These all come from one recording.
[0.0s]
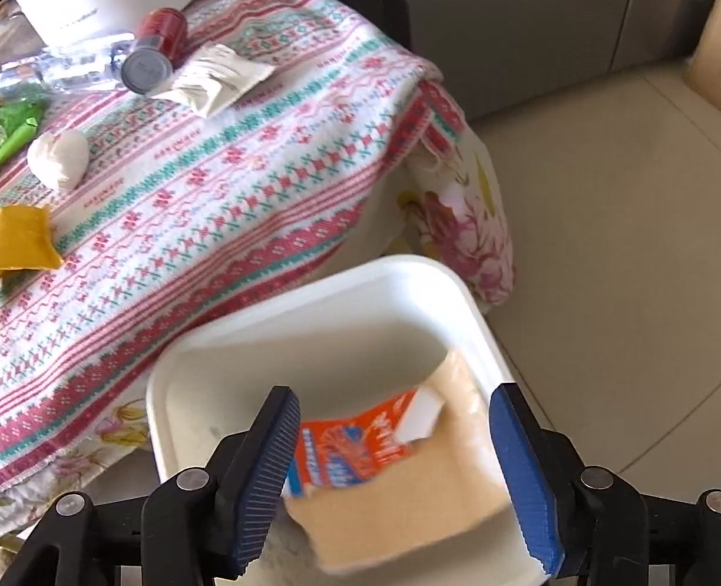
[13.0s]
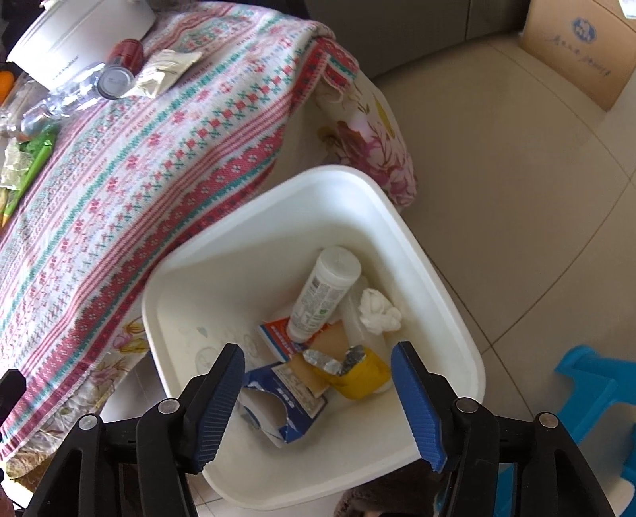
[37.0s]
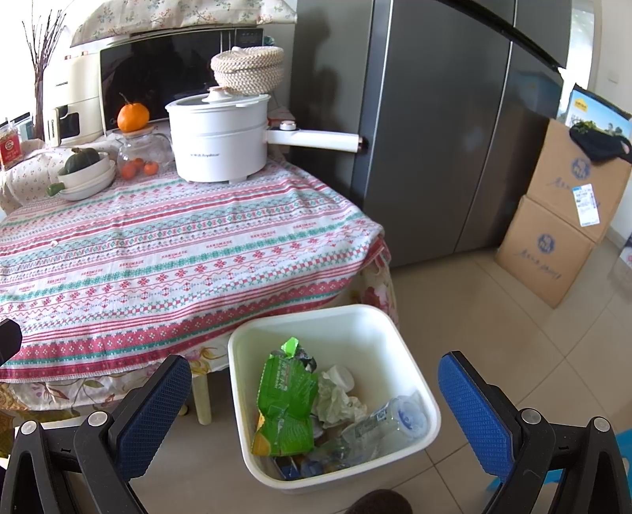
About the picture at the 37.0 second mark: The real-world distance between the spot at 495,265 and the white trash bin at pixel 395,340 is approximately 87.7 cm.
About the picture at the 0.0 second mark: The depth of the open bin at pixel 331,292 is 26.5 cm.
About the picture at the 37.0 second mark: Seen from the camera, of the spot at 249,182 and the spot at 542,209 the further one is the spot at 542,209.
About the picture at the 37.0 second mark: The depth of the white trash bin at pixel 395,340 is 36.0 cm.
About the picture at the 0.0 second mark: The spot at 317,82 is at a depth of 27.2 cm.
